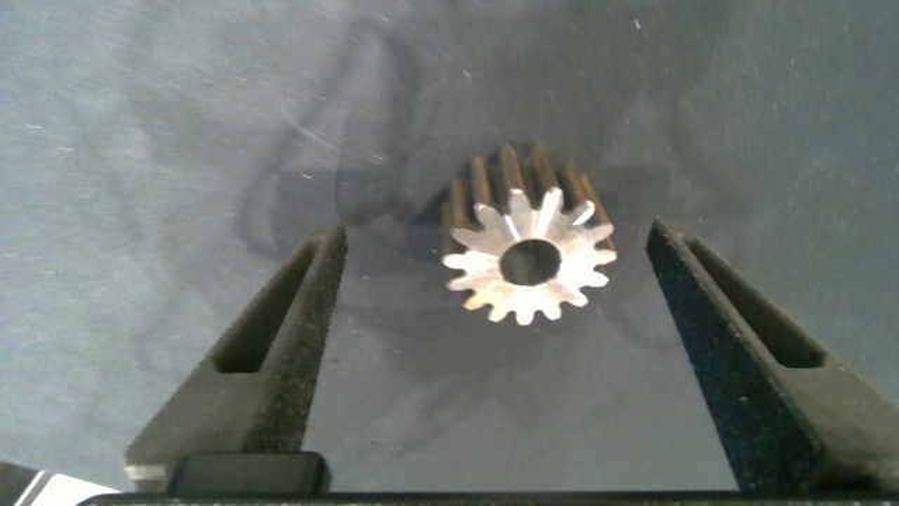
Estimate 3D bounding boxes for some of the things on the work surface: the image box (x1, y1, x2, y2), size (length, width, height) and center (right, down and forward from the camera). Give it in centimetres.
metal pinion gear: [442, 145, 617, 325]; [4.0, 4.0, 2.5]; [2.0, -0.6, 12.1] cm

